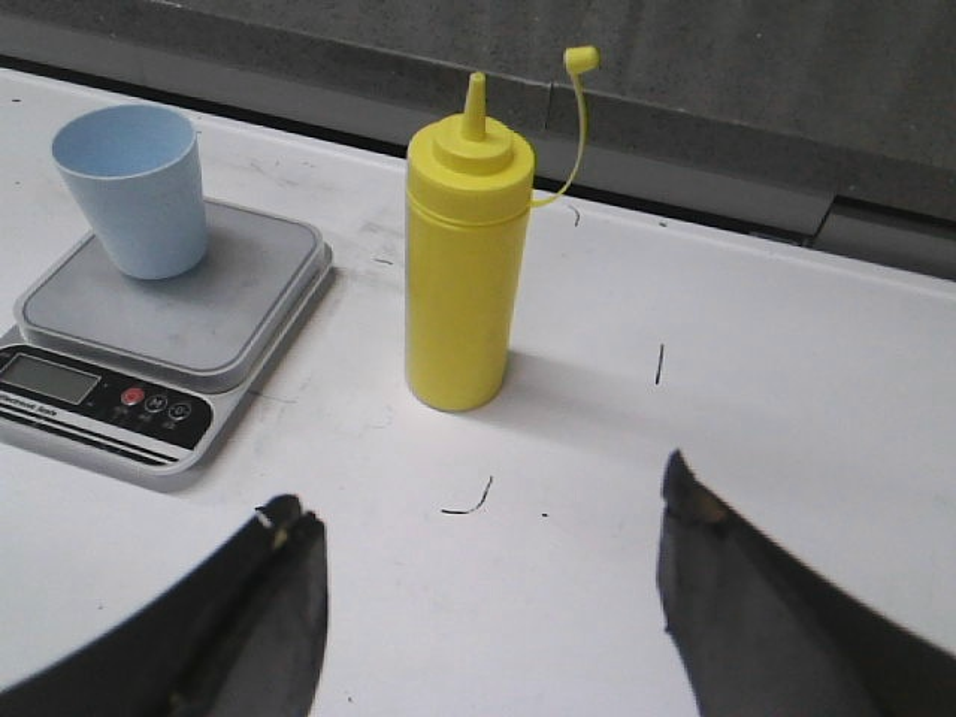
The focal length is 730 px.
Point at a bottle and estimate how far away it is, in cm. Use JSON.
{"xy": [469, 202], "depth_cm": 33.4}
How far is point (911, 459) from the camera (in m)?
0.453
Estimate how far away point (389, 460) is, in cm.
42.5
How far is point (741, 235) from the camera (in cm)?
59.5
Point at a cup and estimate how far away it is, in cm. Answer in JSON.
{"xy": [127, 157], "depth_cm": 44.4}
